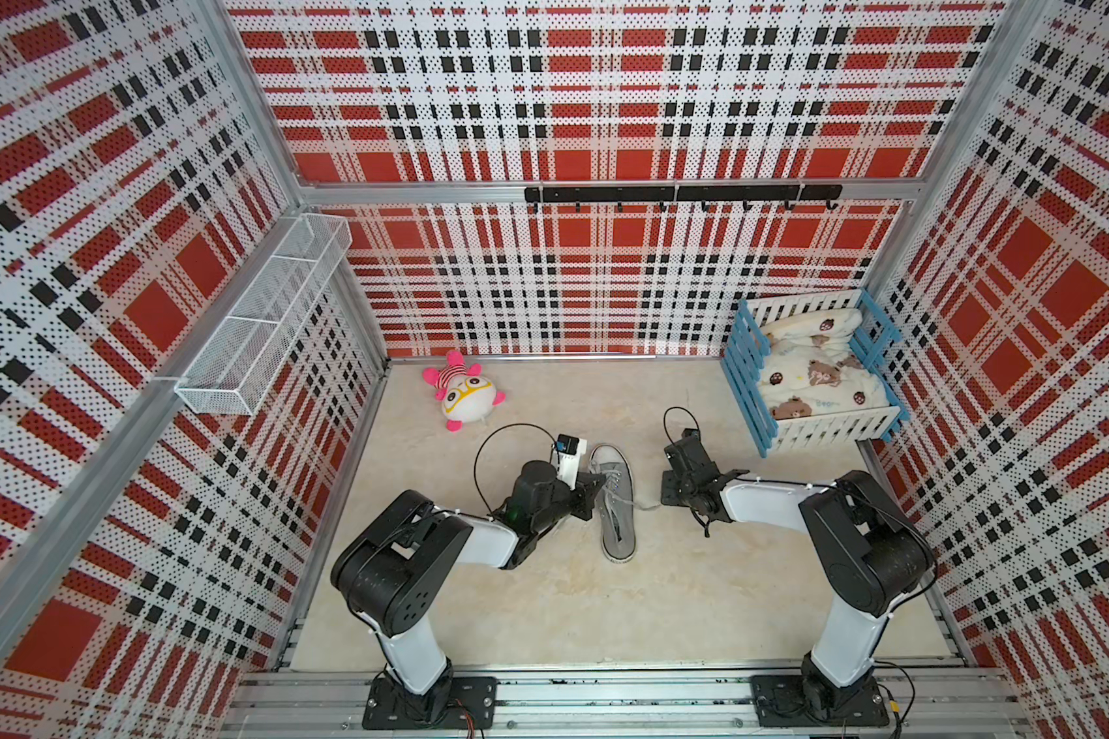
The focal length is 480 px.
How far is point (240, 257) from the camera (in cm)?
78.4
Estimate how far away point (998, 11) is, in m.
0.725
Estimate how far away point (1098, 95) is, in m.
0.626
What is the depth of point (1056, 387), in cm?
68.4
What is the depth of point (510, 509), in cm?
75.2
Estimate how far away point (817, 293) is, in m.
1.112
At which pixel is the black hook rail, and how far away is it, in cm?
(789, 194), 90.2 cm
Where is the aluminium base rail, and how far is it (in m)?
(548, 730), 0.737 m
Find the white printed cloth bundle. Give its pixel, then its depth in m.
(807, 367), 1.064 m
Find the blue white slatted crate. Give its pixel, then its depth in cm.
(805, 370), 105.8 cm
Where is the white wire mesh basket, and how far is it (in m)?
(231, 376), 0.694 m
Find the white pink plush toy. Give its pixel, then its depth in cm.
(466, 394), 106.5 cm
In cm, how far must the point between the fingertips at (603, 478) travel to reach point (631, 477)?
9.0
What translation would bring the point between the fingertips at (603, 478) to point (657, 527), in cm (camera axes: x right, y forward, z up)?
11.0, 2.7, -10.3
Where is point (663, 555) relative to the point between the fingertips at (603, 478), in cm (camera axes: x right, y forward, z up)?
11.5, -1.2, -14.4
